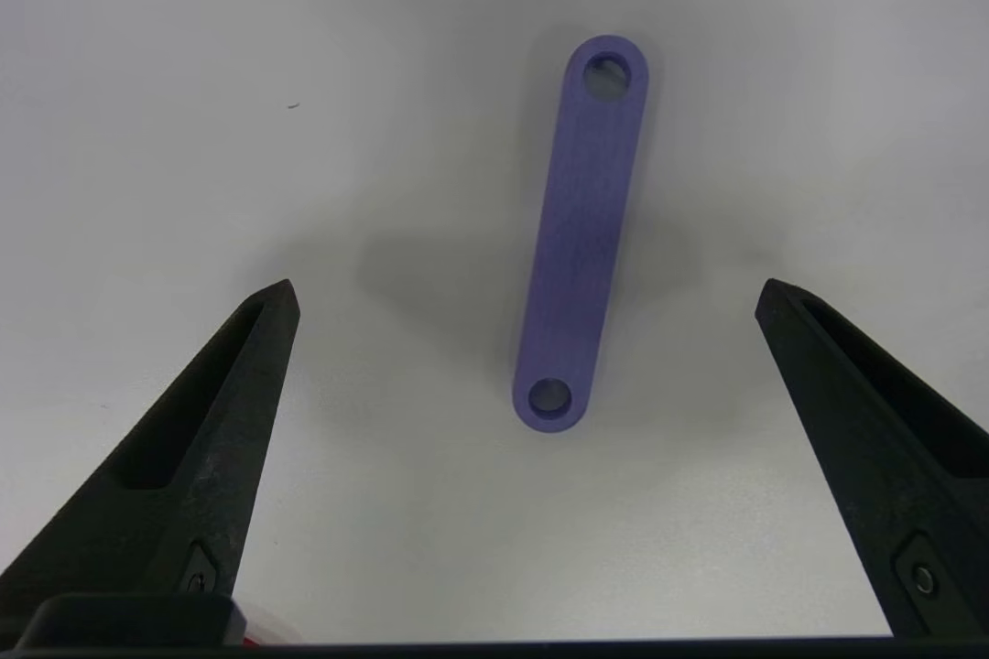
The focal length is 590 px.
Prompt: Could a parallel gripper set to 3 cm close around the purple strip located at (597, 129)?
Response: yes

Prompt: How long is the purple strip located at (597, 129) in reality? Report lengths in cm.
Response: 9

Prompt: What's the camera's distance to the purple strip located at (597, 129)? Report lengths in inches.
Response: 5

